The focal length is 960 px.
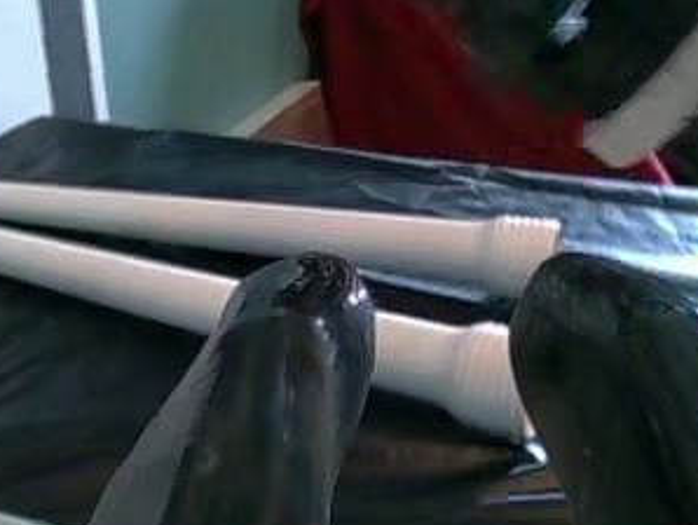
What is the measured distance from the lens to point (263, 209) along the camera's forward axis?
0.652 metres

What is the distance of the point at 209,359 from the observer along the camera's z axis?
8.0cm

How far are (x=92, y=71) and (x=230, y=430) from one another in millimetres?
861

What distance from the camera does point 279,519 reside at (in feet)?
0.212

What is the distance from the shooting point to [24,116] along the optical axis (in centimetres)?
83.0

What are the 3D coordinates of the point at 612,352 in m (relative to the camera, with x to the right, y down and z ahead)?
(0.021, 0.007, 0.077)

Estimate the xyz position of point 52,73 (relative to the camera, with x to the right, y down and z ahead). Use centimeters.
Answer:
(-26.6, -17.1, 85.6)

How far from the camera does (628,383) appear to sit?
73 millimetres

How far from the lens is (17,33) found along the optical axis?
801 millimetres

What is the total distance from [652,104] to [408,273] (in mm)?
446

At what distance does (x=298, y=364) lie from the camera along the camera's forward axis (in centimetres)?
7.8

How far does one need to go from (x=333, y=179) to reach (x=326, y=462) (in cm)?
76.2

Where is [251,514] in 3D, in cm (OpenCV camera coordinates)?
(-0.6, 1.6, 6.4)

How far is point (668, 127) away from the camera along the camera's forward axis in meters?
0.176

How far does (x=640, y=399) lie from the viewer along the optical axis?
0.233 ft
